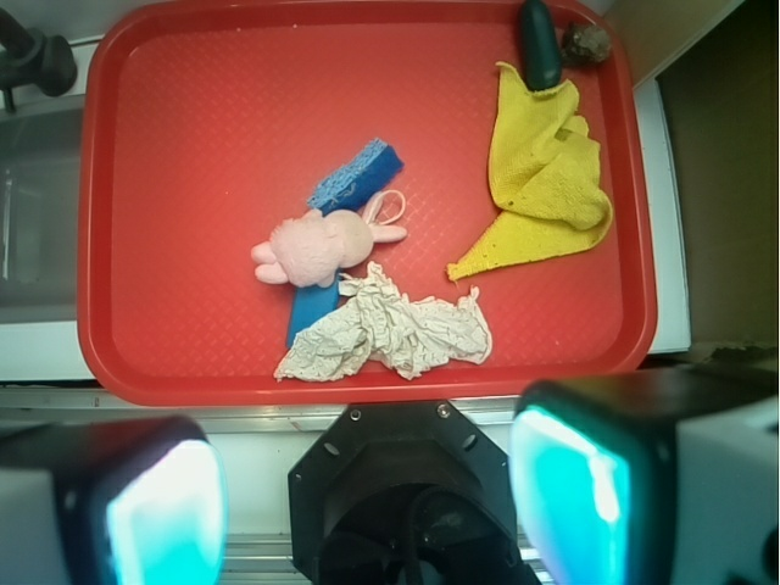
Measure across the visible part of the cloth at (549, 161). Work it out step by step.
Real span ≈ 13.8 cm
Edges: (525, 262), (570, 80)
Apparent span = √((570 − 525)² + (262 − 80)²) = 187 px
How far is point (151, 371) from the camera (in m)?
0.28
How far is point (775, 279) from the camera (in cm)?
22.2
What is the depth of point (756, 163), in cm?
23.0
